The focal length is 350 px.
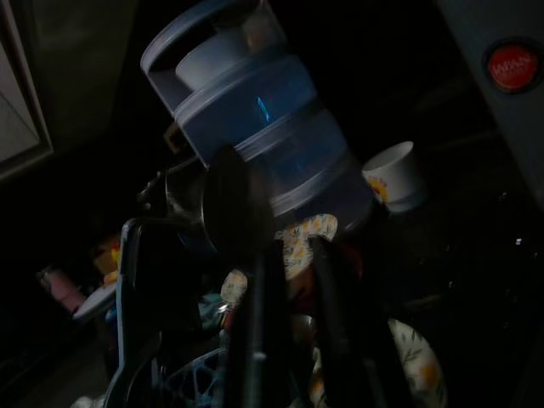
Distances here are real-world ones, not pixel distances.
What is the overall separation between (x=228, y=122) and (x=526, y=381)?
0.456 meters

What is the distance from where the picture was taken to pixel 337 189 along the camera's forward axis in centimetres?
53.6

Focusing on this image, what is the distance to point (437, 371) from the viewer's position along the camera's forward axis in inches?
10.04

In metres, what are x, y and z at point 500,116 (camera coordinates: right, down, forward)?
(0.204, -0.071, 0.297)

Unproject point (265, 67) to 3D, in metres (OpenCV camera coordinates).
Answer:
(-0.005, -0.196, 0.518)

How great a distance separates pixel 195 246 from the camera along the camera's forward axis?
211mm

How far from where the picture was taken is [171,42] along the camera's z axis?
0.506m

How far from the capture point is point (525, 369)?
0.236 meters

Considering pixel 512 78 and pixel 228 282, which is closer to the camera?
pixel 512 78

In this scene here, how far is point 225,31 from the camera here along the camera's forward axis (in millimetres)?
513

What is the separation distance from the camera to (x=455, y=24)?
28.3cm

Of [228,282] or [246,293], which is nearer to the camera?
[246,293]

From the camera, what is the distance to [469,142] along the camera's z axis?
0.492 metres

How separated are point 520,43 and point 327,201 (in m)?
0.320

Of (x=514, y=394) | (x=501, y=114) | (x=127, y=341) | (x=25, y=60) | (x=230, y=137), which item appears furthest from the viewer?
(x=25, y=60)

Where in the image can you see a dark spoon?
[234, 205]

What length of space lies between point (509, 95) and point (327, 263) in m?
0.278

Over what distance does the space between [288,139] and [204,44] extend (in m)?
0.192
